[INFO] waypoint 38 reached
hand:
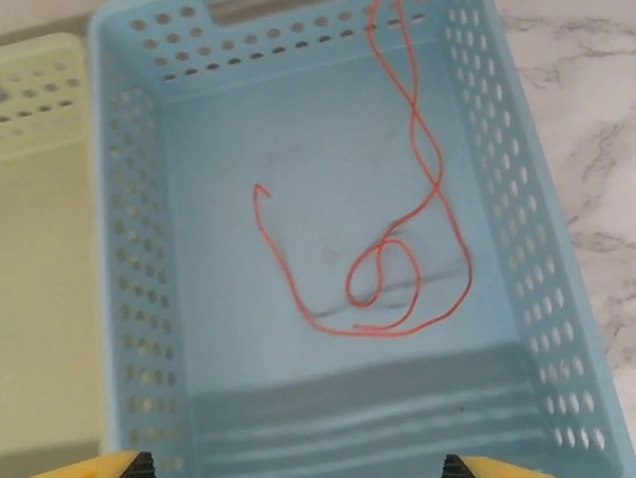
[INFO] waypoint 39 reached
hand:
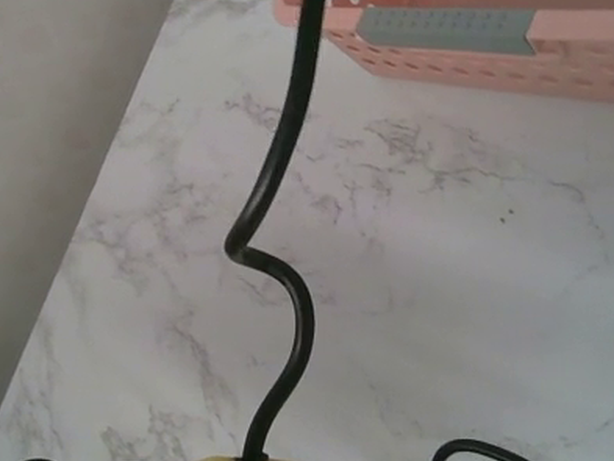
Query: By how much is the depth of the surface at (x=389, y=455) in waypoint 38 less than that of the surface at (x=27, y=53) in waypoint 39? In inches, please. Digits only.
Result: 10.0
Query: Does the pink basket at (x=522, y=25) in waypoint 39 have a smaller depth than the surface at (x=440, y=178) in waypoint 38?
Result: Yes
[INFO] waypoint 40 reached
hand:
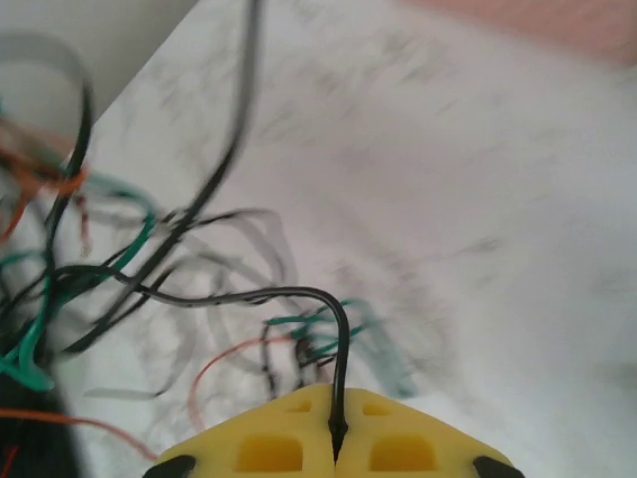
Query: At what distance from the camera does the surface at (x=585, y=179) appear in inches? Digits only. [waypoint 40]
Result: 8.5
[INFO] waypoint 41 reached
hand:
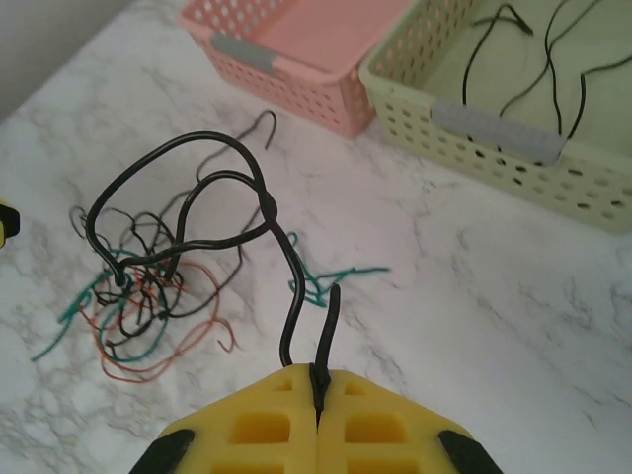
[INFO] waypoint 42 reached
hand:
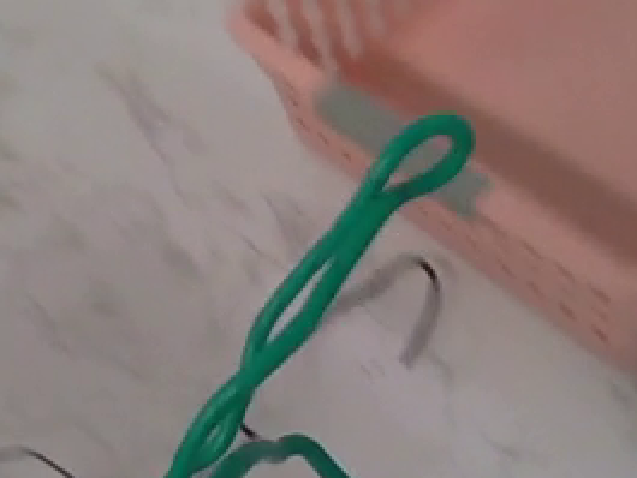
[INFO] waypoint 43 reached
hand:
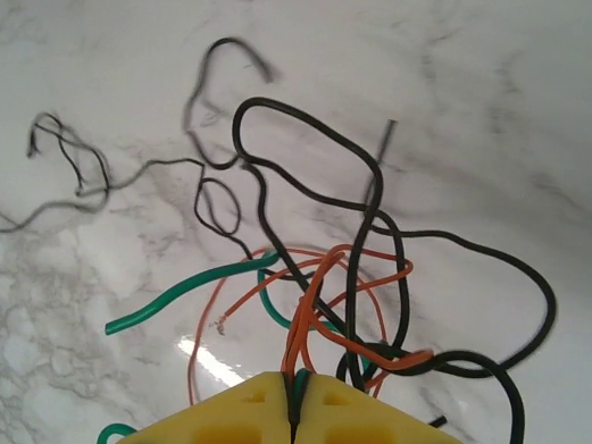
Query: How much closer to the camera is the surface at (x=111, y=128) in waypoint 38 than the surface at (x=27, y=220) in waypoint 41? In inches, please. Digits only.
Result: 5.2
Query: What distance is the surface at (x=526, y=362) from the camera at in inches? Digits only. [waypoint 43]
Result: 7.2
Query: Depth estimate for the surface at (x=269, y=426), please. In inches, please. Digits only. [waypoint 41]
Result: 2.8
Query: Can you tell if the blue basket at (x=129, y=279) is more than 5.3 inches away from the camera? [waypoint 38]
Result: Yes
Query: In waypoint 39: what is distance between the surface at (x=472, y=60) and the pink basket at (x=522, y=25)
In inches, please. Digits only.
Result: 2.5
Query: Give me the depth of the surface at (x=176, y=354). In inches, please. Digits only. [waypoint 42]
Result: 16.4
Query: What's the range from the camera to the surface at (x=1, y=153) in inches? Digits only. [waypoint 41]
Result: 19.4
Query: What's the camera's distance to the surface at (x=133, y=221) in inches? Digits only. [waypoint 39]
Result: 19.4
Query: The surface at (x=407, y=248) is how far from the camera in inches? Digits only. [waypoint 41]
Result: 11.8
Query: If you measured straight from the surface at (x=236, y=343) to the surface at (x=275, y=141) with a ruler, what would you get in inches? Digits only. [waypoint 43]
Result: 4.2
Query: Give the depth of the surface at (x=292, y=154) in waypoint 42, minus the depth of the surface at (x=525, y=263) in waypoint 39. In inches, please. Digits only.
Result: 7.0
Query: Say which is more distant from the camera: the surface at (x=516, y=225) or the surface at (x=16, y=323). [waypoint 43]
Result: surface at (x=16, y=323)
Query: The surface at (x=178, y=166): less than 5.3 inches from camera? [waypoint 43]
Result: No
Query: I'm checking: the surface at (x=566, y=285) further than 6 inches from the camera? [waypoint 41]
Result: Yes
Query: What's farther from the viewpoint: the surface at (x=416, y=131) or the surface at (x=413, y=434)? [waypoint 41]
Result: surface at (x=416, y=131)
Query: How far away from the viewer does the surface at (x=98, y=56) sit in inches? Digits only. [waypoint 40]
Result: 21.4
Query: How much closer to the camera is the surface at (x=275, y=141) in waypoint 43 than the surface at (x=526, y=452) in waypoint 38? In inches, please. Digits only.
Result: 1.8
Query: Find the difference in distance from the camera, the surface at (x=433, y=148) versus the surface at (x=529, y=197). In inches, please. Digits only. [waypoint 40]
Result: 1.7
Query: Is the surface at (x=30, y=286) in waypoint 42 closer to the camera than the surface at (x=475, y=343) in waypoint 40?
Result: No
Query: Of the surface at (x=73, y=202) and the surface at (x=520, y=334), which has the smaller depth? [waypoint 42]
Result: surface at (x=520, y=334)
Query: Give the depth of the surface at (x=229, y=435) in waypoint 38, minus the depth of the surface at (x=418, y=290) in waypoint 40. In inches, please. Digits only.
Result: 2.6
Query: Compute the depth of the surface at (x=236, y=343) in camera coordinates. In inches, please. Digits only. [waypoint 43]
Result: 9.1
